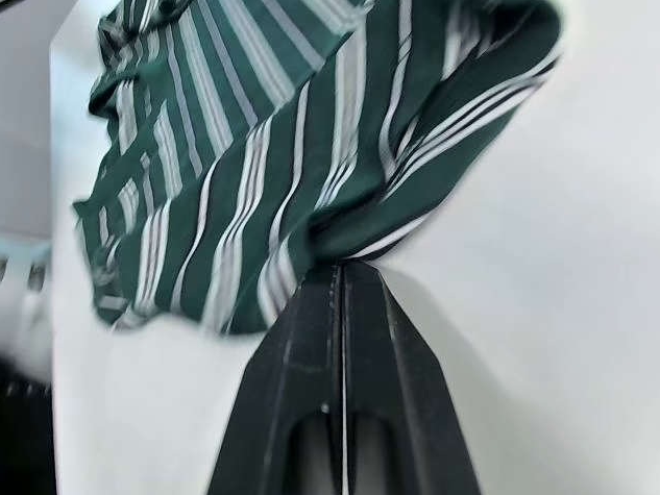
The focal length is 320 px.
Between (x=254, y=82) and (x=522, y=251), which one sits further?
(x=254, y=82)

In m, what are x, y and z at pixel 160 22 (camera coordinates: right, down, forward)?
(-0.145, -0.192, 0.281)

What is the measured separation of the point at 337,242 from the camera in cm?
9.4

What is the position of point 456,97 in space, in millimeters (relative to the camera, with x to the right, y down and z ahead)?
(36, -42, 91)

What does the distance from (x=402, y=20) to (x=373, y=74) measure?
1.8cm

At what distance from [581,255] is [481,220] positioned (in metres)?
0.024

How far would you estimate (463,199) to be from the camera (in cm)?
8.6

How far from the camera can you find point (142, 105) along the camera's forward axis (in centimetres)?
25.1

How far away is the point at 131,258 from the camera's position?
0.177m

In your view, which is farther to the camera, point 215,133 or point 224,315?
point 215,133

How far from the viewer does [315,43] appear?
139 millimetres

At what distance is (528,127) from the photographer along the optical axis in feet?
0.270

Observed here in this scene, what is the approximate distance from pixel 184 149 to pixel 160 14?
6.96 inches

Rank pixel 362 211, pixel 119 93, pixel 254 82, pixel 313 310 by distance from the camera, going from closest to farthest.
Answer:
pixel 313 310 < pixel 362 211 < pixel 254 82 < pixel 119 93

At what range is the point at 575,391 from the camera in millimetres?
69

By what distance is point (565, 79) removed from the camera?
81 millimetres

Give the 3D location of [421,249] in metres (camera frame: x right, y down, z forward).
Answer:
(0.026, 0.001, 0.088)

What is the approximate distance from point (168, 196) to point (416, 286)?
0.147m

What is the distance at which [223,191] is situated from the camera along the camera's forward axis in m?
0.144

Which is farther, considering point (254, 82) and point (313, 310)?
point (254, 82)

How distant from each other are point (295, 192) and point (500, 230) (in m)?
0.067

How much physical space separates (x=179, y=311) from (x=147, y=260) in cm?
4.5

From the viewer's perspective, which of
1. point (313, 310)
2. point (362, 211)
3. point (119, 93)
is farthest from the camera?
point (119, 93)
